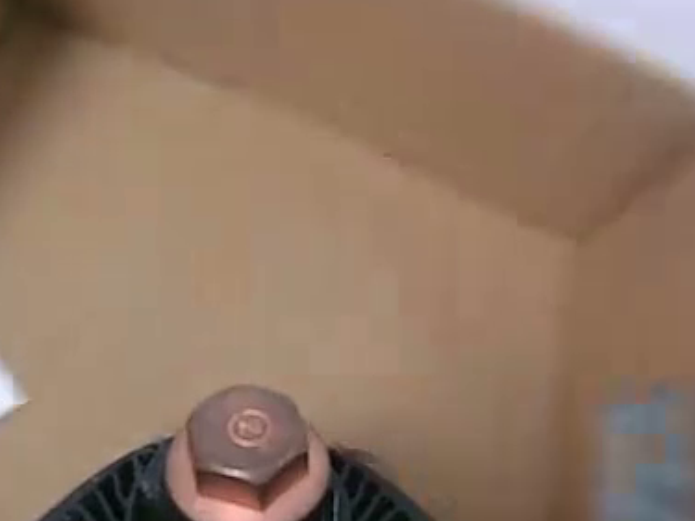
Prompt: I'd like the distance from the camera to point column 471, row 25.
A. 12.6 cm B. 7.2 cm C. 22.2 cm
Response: C

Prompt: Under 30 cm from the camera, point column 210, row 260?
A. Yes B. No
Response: A

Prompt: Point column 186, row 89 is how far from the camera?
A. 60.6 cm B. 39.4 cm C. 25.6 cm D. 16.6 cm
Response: C

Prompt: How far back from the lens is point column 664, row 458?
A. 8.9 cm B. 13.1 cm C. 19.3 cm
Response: C

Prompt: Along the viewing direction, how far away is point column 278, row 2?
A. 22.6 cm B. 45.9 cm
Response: A

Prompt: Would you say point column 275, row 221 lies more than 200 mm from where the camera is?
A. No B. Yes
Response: B

